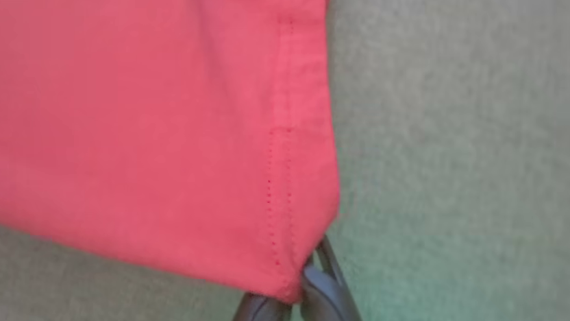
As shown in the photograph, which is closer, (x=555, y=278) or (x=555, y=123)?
(x=555, y=278)

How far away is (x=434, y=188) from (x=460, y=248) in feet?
0.085

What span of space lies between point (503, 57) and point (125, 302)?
0.197m

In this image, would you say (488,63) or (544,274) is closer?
(544,274)

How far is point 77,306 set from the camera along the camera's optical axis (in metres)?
0.128

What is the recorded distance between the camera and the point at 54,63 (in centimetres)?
17.8

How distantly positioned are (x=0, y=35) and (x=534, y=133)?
270 millimetres

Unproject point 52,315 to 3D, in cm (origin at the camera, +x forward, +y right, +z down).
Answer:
(12.8, -9.3, 6.1)

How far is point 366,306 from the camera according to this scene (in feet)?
0.398

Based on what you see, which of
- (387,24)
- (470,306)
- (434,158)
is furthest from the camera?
(387,24)

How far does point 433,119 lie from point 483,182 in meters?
0.034

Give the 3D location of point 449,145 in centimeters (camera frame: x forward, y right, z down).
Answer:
(14.3, 7.0, -0.6)

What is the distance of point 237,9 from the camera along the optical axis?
18.5cm

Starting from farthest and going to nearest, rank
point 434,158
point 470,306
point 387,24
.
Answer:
1. point 387,24
2. point 434,158
3. point 470,306

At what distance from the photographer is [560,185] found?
13.6cm

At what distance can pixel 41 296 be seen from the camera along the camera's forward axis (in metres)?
0.131

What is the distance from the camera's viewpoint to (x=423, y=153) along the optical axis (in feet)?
0.465

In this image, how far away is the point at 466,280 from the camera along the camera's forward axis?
0.403 ft

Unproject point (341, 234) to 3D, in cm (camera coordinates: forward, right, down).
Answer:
(13.1, 2.2, 2.9)

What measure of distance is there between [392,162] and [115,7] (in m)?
0.165

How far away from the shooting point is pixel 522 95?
15.1 cm

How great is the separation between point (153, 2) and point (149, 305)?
5.96 inches
